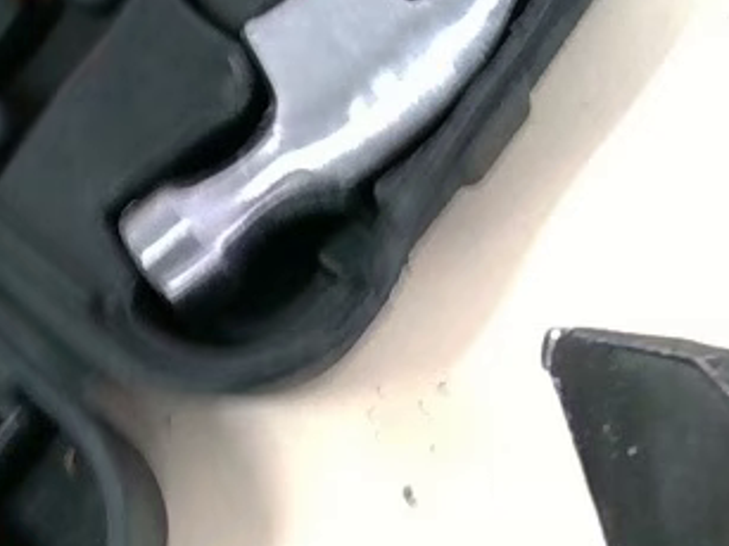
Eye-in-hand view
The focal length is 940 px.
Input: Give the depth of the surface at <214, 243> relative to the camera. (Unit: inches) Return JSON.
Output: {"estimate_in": 6.2}
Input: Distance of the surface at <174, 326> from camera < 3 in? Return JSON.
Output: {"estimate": false}
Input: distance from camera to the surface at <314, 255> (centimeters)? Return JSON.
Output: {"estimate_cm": 16.6}
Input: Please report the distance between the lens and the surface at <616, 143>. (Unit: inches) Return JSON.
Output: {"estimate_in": 6.8}
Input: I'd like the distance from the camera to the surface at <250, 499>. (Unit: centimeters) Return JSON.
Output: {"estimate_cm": 16.7}
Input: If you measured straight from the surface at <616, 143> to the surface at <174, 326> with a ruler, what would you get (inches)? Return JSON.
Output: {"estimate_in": 3.2}
